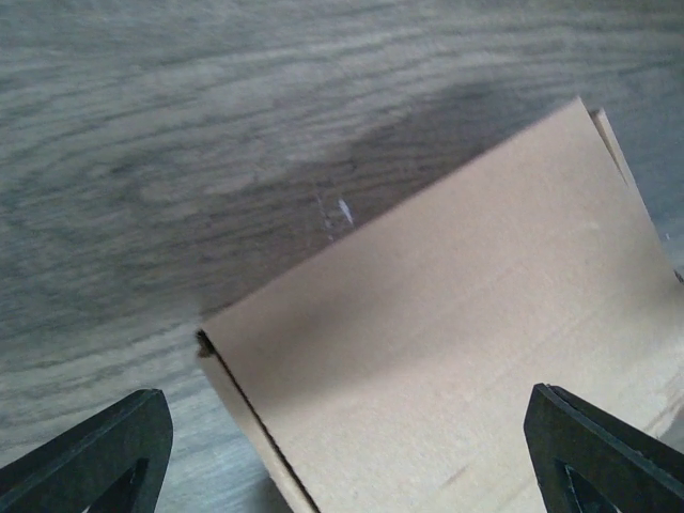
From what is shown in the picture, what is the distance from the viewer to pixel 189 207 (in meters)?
0.173

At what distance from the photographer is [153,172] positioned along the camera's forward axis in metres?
0.169

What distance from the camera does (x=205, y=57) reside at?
0.578 feet

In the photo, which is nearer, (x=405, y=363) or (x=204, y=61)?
(x=405, y=363)

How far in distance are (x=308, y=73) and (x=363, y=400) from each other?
0.467ft

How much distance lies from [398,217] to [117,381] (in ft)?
0.412

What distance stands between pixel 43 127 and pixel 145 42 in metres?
0.053

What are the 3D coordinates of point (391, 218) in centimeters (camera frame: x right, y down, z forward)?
(1.6, -1.4, 14.4)

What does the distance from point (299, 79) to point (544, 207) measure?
0.388 feet

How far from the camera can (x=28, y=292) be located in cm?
15.5

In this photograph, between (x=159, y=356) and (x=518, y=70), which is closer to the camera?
(x=159, y=356)

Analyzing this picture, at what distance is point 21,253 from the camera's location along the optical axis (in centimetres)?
15.5

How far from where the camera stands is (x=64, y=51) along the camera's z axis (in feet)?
0.528

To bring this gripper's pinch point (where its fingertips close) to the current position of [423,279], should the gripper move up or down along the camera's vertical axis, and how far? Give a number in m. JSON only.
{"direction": "up", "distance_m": 0.028}

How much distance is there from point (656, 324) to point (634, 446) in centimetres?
14.1

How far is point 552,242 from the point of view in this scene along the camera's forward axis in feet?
0.532

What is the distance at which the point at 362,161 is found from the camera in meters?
0.196

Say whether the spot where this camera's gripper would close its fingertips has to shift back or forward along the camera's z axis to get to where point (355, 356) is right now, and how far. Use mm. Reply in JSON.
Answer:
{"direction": "forward", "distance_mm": 43}

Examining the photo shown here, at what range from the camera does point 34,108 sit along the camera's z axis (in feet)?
0.516

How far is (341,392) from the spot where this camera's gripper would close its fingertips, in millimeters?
42

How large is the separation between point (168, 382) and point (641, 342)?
0.642 ft

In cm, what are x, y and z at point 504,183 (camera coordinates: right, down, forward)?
(6.0, -2.9, 15.8)

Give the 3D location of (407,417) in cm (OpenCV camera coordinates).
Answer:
(2.1, 5.3, 14.2)

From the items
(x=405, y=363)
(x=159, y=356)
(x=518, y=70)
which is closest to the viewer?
(x=405, y=363)

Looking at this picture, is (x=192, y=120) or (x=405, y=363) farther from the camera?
(x=192, y=120)

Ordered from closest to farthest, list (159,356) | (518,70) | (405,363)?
(405,363), (159,356), (518,70)

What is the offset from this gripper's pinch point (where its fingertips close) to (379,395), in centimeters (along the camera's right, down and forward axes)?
(1.1, 1.1, 4.5)
